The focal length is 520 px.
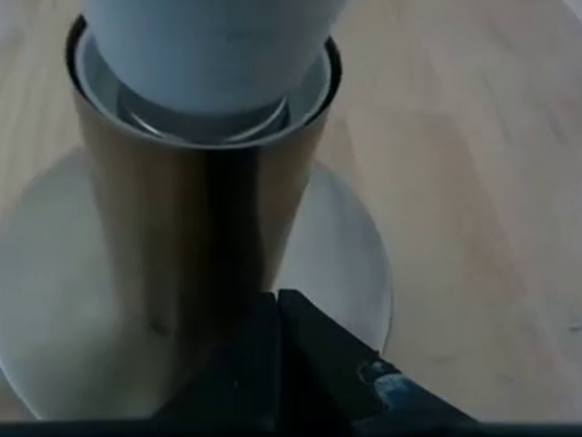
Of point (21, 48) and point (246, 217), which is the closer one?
point (246, 217)

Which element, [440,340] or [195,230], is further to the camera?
[440,340]

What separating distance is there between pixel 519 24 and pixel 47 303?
10.61 inches

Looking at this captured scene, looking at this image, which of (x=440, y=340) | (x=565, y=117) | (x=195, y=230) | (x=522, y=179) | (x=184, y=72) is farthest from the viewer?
(x=565, y=117)

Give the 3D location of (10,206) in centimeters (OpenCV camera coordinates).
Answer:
(-9.4, -0.4, 16.3)

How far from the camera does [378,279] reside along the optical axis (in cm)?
16.0

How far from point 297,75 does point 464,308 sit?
111 mm

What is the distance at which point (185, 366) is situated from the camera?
0.12 metres

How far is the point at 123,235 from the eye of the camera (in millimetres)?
98

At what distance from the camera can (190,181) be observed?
0.08 m

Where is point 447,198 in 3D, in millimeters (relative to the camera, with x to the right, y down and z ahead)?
(56, -7, 195)

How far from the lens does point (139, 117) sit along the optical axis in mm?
78

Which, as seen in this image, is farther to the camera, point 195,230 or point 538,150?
point 538,150

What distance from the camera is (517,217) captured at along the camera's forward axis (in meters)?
0.19

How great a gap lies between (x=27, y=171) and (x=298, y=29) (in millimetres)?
144

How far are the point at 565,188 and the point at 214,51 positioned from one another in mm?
181

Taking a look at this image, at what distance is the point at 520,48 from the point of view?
0.27 metres

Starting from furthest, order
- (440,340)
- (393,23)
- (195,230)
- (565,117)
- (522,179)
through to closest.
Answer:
(393,23), (565,117), (522,179), (440,340), (195,230)

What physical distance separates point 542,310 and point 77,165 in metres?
0.16

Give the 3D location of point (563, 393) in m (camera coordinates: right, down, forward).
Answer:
(0.074, 0.048, 0.149)

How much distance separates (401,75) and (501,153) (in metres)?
0.06

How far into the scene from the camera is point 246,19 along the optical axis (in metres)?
0.06

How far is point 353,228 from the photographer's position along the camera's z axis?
0.559 ft
